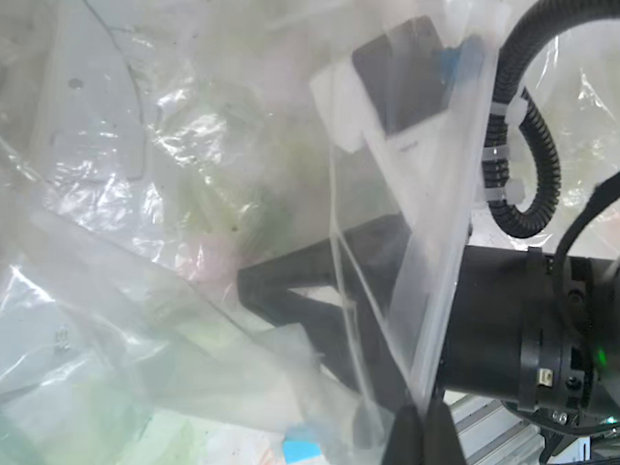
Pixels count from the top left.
Prompt: the depth at the spot at pixel 176,429? Measure in cm. A rough figure will do. Just the number.
Response: 26

Prompt: Verify: the spot at pixel 66,98 has smaller depth from the camera than the spot at pixel 180,453.
Response: Yes.

Prompt: Which is farther from the spot the photo was taken from, the spot at pixel 145,311 or the spot at pixel 552,328?
Response: spot at pixel 145,311

